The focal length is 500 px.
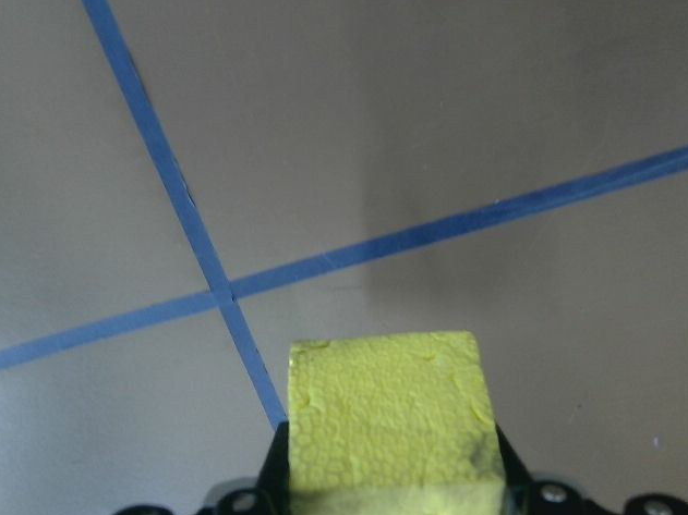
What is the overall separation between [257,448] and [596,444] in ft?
0.586

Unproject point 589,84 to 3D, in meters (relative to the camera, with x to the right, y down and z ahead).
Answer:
(0.097, -0.068, 0.197)

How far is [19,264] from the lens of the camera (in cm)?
25.1

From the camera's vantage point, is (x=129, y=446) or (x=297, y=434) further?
(x=129, y=446)

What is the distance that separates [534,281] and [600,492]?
13.1 centimetres

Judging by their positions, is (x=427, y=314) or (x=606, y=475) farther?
(x=606, y=475)

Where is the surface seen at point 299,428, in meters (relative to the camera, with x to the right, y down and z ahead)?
(-0.011, 0.044, 0.129)

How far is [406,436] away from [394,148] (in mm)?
127

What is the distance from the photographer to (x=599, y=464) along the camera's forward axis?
261mm

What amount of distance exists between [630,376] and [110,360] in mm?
262

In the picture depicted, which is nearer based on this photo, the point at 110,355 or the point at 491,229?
the point at 491,229

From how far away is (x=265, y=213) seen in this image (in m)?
0.229

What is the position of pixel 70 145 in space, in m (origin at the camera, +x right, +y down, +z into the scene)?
(-0.122, -0.050, 0.226)

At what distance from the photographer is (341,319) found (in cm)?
24.5

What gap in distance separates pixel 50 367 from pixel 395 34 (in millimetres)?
242

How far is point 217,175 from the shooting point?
22.5cm

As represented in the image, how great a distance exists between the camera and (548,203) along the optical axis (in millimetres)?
216

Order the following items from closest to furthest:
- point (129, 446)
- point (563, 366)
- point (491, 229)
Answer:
point (491, 229) → point (563, 366) → point (129, 446)

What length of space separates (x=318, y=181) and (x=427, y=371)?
0.110 meters

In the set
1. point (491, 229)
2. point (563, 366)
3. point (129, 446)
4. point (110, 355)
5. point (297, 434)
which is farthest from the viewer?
point (129, 446)

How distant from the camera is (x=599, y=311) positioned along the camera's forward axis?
231 mm

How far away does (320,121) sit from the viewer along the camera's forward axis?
0.212 meters

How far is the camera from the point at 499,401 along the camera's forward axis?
0.829 ft
